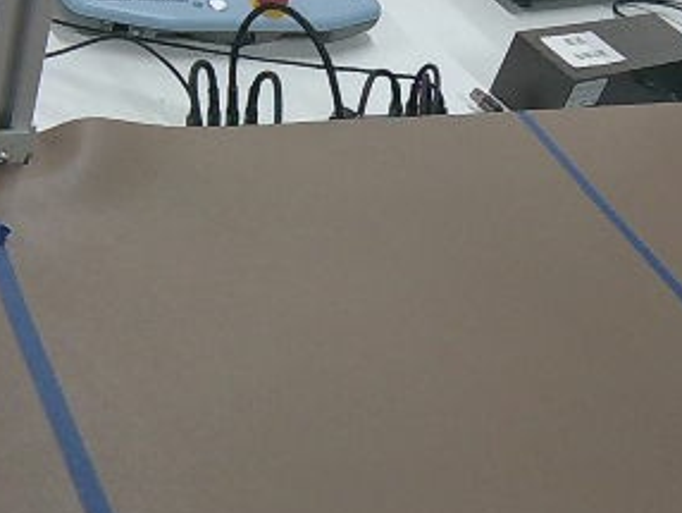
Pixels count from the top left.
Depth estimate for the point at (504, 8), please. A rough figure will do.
118 centimeters
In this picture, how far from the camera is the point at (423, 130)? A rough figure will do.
75 centimeters
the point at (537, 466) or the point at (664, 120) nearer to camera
the point at (537, 466)
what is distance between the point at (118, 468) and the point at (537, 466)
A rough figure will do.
20 centimeters
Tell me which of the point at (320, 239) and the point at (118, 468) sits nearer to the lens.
the point at (118, 468)
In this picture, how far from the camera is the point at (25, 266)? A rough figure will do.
55 centimeters
